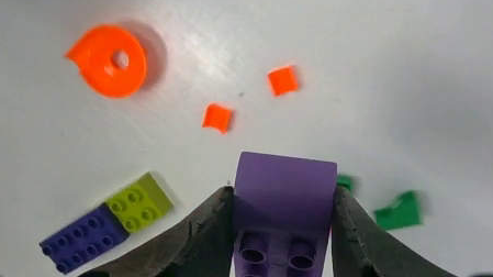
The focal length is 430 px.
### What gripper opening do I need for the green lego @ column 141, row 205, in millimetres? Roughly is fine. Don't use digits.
thirty-six millimetres

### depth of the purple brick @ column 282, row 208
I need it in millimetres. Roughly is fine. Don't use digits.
one hundred thirty-seven millimetres

